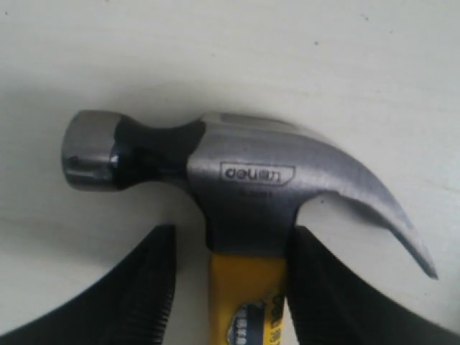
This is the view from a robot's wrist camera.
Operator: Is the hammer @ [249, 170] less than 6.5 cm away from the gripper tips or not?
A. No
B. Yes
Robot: B. Yes
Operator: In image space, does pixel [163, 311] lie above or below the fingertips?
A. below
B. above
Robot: A. below
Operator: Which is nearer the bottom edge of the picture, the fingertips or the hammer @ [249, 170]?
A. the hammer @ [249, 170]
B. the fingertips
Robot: B. the fingertips
